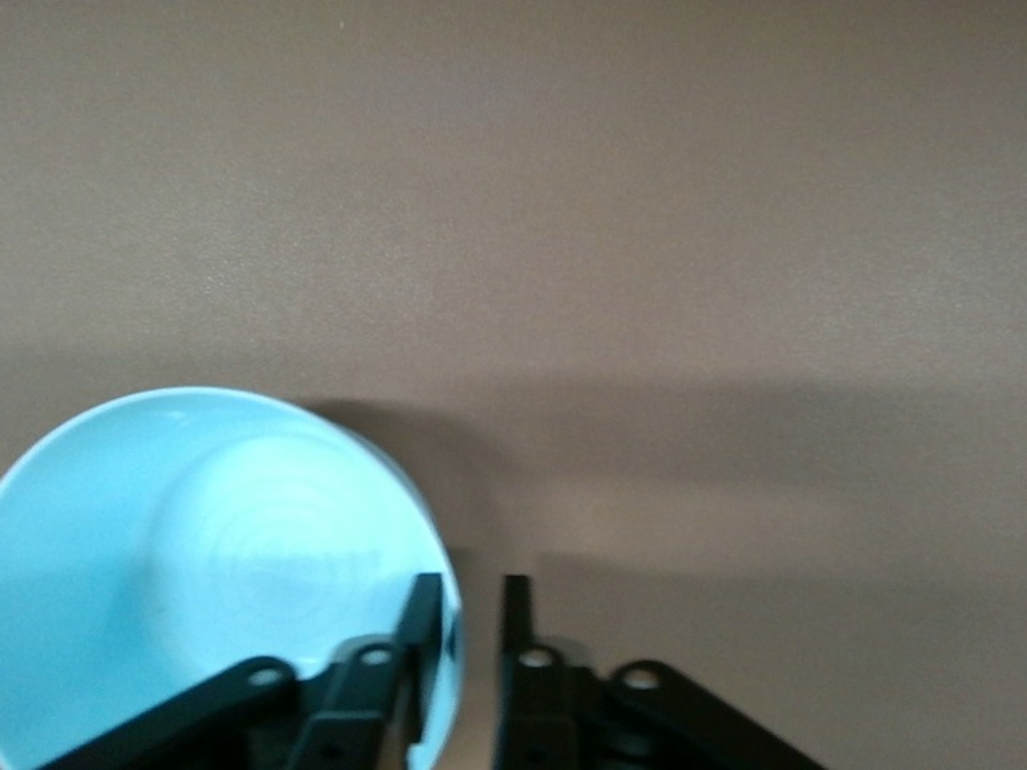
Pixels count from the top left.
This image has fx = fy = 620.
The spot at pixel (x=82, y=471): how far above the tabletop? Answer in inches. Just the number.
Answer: 1.3
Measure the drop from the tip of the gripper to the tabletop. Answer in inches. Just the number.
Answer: 0.8
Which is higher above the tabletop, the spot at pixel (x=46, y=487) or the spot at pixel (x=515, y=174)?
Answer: spot at pixel (x=46, y=487)
